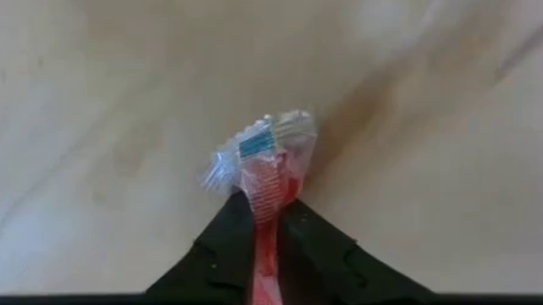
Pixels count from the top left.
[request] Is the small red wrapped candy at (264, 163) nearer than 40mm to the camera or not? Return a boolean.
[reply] false
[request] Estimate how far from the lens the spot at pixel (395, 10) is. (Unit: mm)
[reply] approx. 82mm
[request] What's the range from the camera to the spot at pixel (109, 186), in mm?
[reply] approx. 100mm
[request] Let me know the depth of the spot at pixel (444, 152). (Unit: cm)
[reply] approx. 9.8cm
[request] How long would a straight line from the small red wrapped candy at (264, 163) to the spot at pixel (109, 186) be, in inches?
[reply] approx. 1.6in
